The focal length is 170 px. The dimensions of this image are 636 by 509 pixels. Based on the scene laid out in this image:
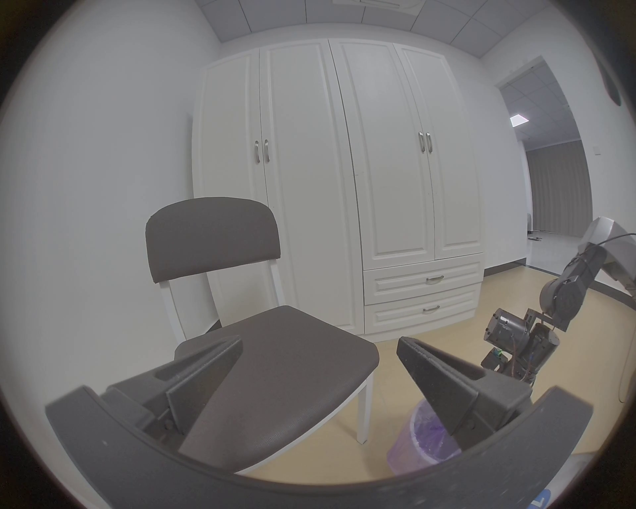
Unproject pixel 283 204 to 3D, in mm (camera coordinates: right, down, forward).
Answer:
(-152, -227, 744)

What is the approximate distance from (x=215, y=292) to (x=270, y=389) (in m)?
0.752

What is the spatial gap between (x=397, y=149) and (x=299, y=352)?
0.893 metres

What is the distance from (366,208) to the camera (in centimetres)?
74.6

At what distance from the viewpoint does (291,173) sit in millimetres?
716

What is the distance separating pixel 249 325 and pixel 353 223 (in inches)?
23.05

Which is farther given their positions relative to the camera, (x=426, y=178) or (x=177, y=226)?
(x=426, y=178)

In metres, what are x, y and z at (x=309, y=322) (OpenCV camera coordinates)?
(-0.020, 0.176, 0.435)

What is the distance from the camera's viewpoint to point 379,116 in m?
0.656

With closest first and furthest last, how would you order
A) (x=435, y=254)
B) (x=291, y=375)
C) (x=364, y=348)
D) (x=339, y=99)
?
(x=291, y=375) → (x=364, y=348) → (x=339, y=99) → (x=435, y=254)

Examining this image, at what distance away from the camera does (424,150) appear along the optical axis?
2.247 ft

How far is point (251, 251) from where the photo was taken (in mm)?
493

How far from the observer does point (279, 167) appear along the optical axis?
71.1 cm

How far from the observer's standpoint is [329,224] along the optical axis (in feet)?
2.494

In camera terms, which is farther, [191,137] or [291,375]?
[191,137]

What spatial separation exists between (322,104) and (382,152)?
14.41 inches

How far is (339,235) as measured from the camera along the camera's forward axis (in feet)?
2.526

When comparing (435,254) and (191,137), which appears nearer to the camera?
(435,254)

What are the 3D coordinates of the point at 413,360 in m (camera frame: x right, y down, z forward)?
(0.050, 0.054, 0.073)

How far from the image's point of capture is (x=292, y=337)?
0.373 metres

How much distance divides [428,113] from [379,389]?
135.3 centimetres

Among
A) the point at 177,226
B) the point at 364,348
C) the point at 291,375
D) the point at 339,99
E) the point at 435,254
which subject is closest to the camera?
the point at 291,375

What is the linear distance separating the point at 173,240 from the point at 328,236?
59.1 cm
